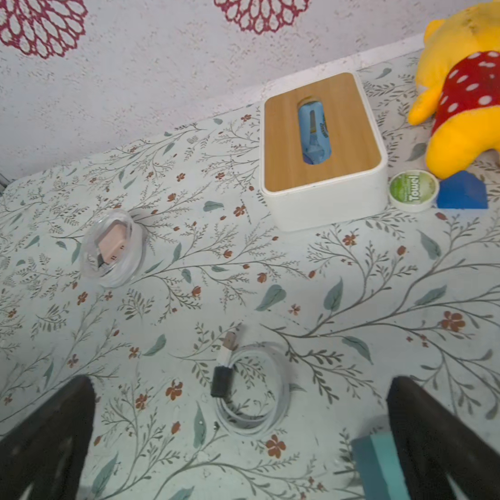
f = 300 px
Lateral shift needed to align the end effector with the teal charger? Answer in a sentence. -> My estimate is 81 mm to the right.
What is the remaining forward travel for the fingers to reach the small green tin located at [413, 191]? Tell me briefly. -> Still 227 mm.
my fingertips and the dark-blue block, less than 500 mm apart? True or false? -> True
find the forward offset of the teal charger from the fingertips along the gripper's axis
Tell me briefly. -> Something like 43 mm.
Need the left-right offset of the small green tin wrt the fingertips. Answer in a sentence. -> That's 171 mm to the right.
In the gripper frame, what's the up/down move from the current aim to the teal charger? Answer in a sentence. -> Nudge it 118 mm down.
